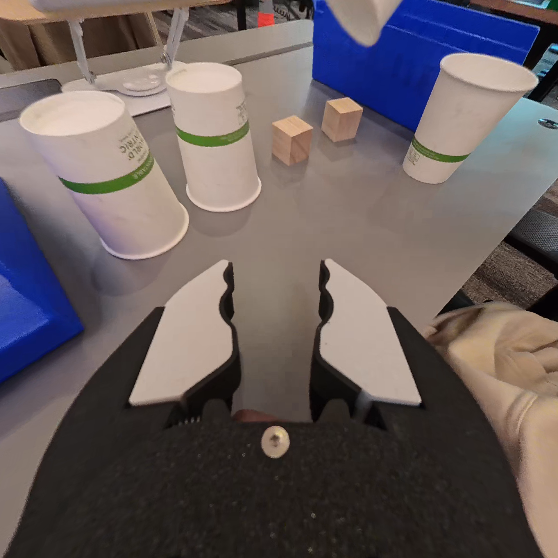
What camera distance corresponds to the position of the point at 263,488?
43 millimetres

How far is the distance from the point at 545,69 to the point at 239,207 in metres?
3.938

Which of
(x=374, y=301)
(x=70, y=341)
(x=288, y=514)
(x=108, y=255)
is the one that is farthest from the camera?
(x=108, y=255)

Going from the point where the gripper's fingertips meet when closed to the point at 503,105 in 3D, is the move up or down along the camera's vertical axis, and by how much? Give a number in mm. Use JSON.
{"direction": "up", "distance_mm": 162}

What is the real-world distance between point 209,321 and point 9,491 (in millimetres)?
182

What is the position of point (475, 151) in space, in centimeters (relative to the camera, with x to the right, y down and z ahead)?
(30.0, -19.5, 35.7)

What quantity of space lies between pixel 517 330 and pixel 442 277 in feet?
0.517

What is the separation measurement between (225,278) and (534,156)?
1.691 feet

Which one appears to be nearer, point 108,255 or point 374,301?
point 374,301

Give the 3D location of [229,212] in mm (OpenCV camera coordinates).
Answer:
(-57, -75, 267)

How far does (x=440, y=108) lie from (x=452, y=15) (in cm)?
33.9

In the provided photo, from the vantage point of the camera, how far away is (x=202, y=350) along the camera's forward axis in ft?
0.241

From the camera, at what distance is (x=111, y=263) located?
8.83 inches

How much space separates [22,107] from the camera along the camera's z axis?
1.189ft

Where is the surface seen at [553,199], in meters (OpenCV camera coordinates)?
(1.713, -0.498, 1.463)

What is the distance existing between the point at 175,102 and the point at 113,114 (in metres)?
0.054

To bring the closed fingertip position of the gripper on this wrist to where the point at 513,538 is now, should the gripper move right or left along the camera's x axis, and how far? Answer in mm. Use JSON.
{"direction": "right", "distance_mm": 41}

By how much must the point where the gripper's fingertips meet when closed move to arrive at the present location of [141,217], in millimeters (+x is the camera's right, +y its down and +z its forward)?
(-117, -43, 57)

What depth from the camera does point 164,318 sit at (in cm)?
8.6

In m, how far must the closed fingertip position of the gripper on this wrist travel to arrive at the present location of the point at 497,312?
0.318

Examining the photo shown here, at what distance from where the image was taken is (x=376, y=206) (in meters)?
0.283

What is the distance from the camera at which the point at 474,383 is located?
21.9 centimetres

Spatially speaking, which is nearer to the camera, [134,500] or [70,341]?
[134,500]

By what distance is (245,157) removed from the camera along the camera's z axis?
0.780 feet

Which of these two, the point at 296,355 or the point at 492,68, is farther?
the point at 492,68

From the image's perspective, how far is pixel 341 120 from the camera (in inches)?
12.89

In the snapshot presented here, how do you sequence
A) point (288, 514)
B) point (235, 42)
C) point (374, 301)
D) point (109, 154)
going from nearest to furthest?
point (288, 514), point (374, 301), point (109, 154), point (235, 42)
